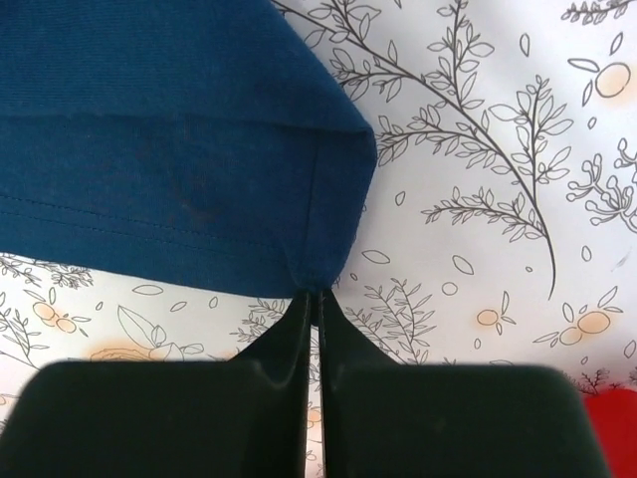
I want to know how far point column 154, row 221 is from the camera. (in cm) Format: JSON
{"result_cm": 13.5}
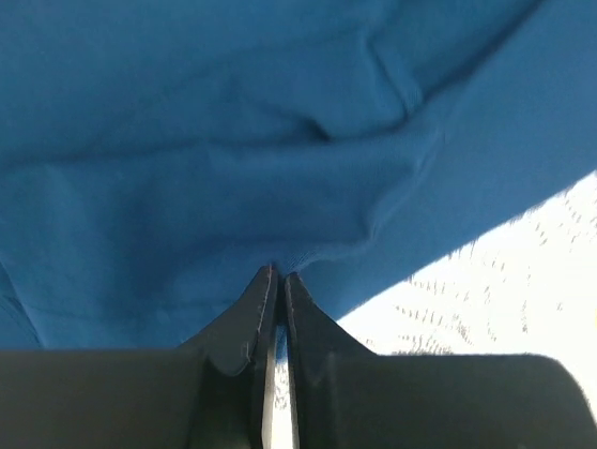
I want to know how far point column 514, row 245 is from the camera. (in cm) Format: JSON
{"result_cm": 22.3}
